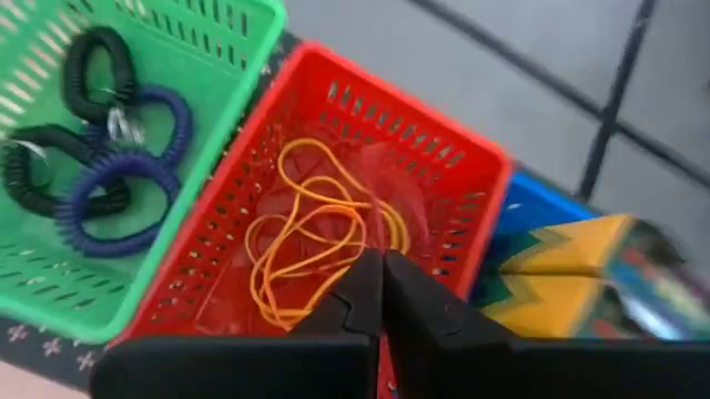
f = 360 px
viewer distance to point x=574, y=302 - 124 millimetres
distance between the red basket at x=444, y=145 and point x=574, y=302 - 87 millimetres
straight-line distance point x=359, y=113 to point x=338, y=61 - 29 millimetres
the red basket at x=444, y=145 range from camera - 175 millimetres
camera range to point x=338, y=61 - 158 millimetres
